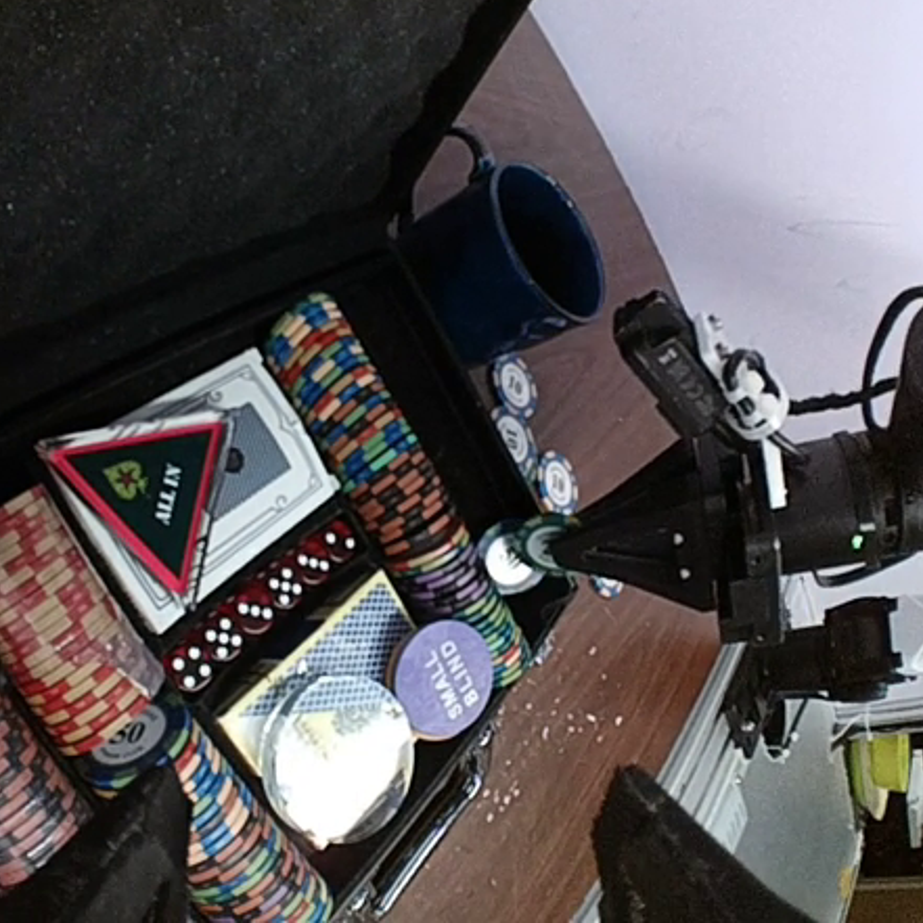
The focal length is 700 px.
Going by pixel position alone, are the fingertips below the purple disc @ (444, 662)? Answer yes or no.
Yes.

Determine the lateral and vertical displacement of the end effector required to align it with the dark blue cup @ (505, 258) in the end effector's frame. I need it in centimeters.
Aligning the claw with the dark blue cup @ (505, 258) in the end effector's frame takes 4.7 cm right and 3.7 cm up.

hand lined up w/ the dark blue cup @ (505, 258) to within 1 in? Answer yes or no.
No

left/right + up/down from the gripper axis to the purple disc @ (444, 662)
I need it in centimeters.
Aligning the claw with the purple disc @ (444, 662) in the end effector's frame takes 1.9 cm right and 10.0 cm down.

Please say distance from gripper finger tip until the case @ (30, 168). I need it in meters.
The distance from the fingertips to the case @ (30, 168) is 0.156 m.

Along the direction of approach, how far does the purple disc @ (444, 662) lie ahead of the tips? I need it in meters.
The axial distance from the jaws to the purple disc @ (444, 662) is 0.142 m.

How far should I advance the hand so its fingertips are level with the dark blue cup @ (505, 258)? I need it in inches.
Depth-wise, along the approach, the dark blue cup @ (505, 258) lies in front of the fingers by 9.4 in.

